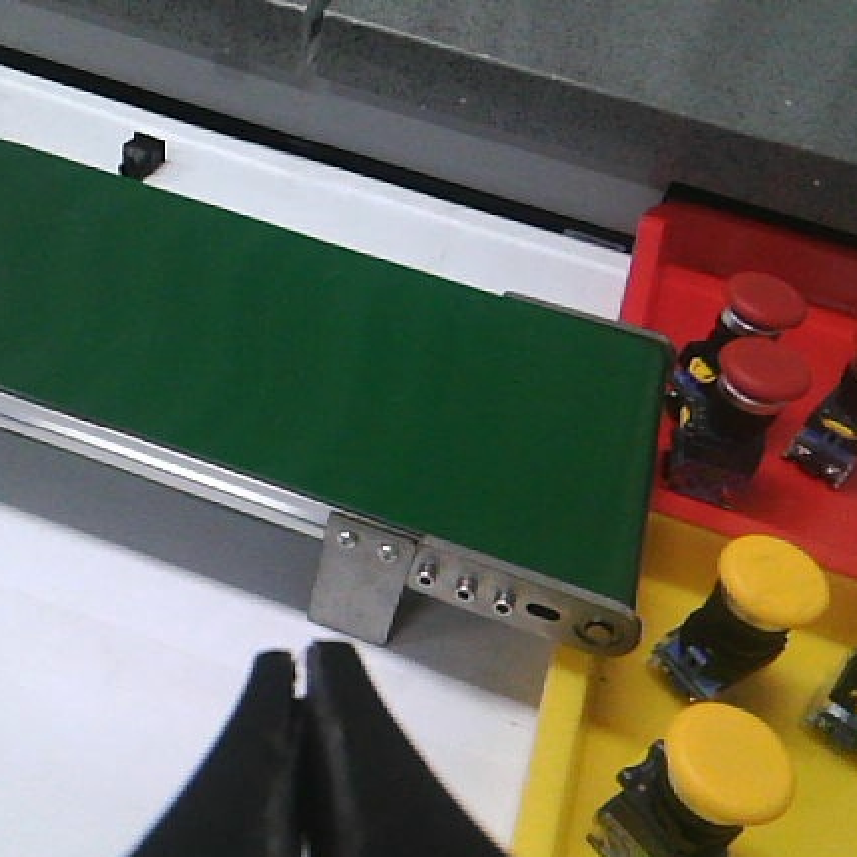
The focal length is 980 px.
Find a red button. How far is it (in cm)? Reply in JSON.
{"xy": [770, 303], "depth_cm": 44.7}
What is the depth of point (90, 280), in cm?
41.9
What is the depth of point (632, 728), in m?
0.380
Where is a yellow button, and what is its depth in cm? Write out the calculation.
Position in the image: (730, 768)
Edge pixels: (666, 763), (790, 763)
Apparent size = 790 - 666 = 124 px
Physical size: about 3.6 cm
Depth = focal length * physical size / apparent size = 980 * 3.6 / 124 = 28.5 cm
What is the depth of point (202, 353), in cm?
39.6
